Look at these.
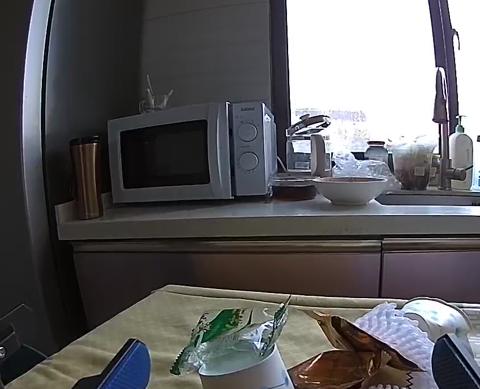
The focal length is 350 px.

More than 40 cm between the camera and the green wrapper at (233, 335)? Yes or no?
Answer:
No.
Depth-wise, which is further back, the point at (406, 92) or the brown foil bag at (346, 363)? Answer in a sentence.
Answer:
It's the point at (406, 92).
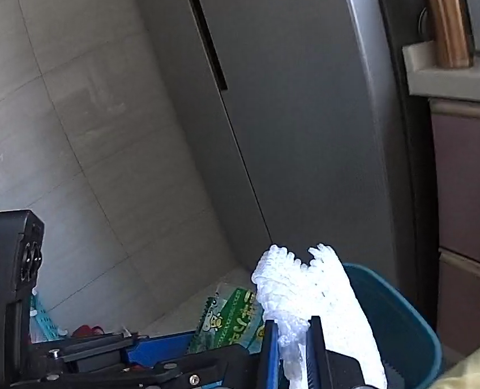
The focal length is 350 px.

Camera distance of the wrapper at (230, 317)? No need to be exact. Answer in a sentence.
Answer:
Its depth is about 21 cm.
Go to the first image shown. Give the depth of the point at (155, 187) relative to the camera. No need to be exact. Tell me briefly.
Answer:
Looks like 93 cm.
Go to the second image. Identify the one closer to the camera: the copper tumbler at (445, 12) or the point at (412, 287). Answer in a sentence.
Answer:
The copper tumbler at (445, 12) is the nearer one.
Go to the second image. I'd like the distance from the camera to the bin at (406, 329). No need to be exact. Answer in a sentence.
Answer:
Its depth is about 27 cm.
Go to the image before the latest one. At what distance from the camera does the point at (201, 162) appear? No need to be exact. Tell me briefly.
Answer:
88 cm from the camera.
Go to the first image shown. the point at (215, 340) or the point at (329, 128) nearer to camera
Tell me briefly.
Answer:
Closer: the point at (215, 340)
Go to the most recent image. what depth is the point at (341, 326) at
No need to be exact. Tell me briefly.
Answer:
Close to 12 cm.
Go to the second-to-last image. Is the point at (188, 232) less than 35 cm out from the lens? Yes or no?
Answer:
No.
